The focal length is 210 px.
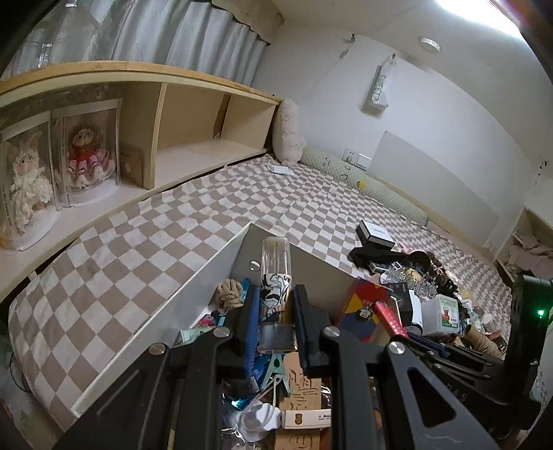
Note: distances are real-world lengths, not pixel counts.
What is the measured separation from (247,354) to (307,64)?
1426 mm

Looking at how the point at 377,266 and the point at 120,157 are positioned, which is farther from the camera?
the point at 377,266

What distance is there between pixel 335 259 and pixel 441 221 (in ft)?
3.78

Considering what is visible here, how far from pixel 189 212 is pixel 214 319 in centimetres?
28.9

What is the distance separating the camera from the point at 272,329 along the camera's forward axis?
10.2cm

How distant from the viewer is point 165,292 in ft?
0.92

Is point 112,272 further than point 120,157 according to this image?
No

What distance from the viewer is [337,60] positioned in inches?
35.25

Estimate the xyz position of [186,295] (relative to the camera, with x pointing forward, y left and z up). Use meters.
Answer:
(0.186, 0.084, -0.055)

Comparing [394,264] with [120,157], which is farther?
[394,264]

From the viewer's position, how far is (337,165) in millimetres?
1120

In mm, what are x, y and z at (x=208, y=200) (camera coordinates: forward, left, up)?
(518, 168, 94)

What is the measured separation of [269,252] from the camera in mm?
139

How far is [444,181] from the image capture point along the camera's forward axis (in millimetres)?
1007

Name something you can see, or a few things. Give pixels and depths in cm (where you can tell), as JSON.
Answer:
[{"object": "wooden shelf", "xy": [193, 114], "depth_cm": 73.4}, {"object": "open white container", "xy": [165, 305], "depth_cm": 14.8}, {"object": "clear small bottle", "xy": [275, 263]}]

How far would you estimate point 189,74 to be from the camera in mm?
331

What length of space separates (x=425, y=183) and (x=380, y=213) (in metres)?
0.50

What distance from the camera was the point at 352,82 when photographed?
3.095ft
